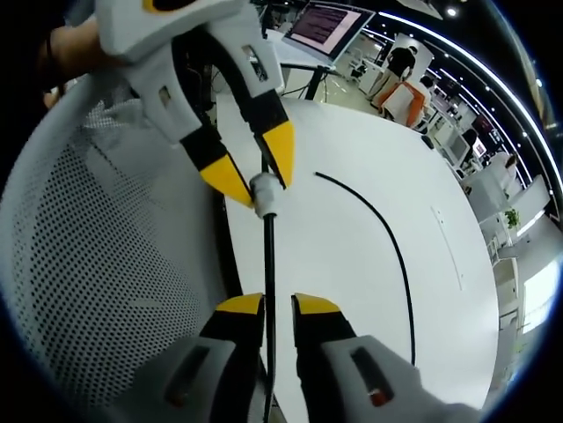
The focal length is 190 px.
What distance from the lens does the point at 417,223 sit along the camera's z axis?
37.9cm

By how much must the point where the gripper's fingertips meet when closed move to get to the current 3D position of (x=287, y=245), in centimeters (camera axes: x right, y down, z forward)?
(0.4, -1.6, 14.4)

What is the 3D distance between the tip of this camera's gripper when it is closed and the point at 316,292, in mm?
136

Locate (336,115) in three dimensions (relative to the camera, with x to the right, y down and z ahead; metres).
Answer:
(0.179, -0.320, 0.529)

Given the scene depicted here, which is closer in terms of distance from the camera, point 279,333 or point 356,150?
point 279,333

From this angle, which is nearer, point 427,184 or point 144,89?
point 144,89

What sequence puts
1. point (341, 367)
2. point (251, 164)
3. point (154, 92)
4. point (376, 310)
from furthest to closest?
point (251, 164), point (376, 310), point (154, 92), point (341, 367)

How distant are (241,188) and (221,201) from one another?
0.684ft

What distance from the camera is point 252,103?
9.3 centimetres

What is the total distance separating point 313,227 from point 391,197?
0.242m

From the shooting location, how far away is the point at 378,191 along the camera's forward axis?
0.390 m

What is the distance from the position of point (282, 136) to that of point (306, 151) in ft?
0.982

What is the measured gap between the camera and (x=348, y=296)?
0.822 feet

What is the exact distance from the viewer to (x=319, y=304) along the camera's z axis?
0.295 feet

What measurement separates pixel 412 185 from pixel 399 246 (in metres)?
0.251

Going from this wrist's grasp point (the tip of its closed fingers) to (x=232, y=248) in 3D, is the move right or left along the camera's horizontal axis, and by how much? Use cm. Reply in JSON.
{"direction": "left", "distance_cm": 7.2}

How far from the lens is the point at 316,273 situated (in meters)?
0.258

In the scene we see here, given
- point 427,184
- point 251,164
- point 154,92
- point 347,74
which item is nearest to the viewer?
point 154,92

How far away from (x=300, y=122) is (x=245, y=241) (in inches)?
13.71

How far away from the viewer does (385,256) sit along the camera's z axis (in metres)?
0.305

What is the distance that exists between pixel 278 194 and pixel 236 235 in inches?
6.10

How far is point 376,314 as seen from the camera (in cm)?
24.3

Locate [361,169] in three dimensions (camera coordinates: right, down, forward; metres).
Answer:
(0.191, -0.106, 0.411)

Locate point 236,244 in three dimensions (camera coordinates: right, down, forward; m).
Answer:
(-0.063, 0.043, 0.251)

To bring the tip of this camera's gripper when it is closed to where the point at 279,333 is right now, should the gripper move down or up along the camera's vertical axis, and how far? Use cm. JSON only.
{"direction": "down", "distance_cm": 9.2}

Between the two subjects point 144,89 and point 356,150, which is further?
point 356,150

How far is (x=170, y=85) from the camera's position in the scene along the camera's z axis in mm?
67
